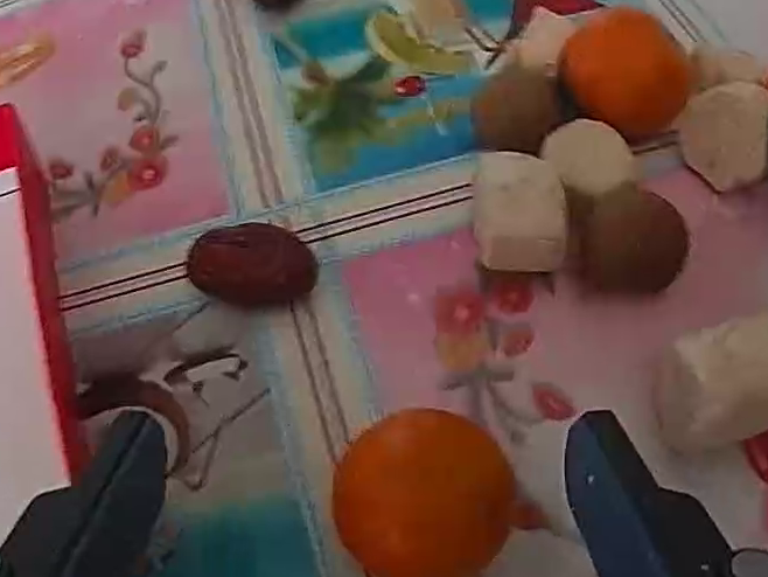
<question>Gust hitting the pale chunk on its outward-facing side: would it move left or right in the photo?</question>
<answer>Left.</answer>
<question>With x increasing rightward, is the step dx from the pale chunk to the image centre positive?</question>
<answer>No.</answer>
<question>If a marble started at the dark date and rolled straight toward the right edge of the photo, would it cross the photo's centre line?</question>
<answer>Yes.</answer>
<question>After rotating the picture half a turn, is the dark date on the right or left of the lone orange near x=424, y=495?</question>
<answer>Right.</answer>
